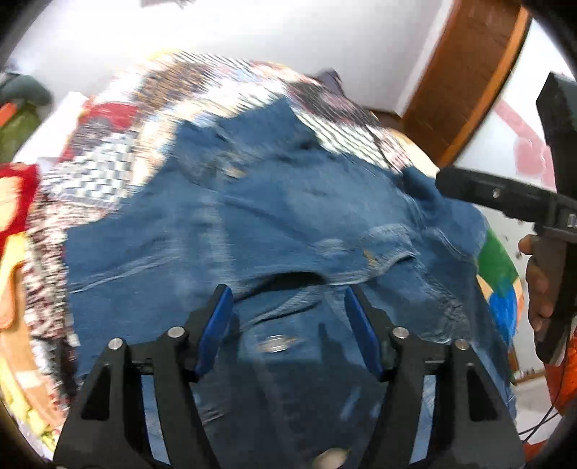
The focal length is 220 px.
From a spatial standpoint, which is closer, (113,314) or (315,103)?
(113,314)

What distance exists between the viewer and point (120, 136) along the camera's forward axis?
0.277m

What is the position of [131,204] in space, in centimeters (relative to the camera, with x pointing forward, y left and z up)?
(23.3, 20.4, 3.6)

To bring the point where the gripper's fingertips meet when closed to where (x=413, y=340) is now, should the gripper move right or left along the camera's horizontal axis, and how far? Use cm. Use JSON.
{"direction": "right", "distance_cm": 4.7}

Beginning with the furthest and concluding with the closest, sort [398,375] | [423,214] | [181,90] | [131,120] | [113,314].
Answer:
[181,90] → [131,120] → [423,214] → [113,314] → [398,375]

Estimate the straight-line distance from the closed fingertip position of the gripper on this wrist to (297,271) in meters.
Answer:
0.078

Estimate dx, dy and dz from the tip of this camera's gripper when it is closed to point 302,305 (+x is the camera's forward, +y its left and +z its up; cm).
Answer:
(5.6, -1.2, -3.0)

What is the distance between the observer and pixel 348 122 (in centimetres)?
42.6

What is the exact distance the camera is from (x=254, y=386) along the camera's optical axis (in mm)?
136

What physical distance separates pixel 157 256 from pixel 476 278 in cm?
37.7

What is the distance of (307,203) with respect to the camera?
26.6 centimetres

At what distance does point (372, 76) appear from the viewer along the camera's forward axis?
1.477 meters

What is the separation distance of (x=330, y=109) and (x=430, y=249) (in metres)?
0.371

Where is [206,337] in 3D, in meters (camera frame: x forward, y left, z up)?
(0.074, 0.032, -0.040)

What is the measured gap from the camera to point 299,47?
112.0 cm

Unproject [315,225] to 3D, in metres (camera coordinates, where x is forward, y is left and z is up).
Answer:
(0.249, -0.030, 0.007)

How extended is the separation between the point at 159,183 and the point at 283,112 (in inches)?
7.63

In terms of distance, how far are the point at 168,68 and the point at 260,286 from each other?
626 mm

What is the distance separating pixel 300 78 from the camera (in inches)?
21.93

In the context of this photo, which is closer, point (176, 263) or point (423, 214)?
point (176, 263)

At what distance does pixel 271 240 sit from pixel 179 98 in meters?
0.428

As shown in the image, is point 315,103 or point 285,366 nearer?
point 285,366

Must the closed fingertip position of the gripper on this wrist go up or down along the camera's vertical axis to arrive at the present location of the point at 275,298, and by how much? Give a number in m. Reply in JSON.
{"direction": "down", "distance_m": 0.023}

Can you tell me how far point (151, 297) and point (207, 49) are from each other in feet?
4.711

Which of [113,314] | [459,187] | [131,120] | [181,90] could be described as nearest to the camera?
[459,187]

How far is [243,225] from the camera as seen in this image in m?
0.230

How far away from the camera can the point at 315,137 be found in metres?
0.302
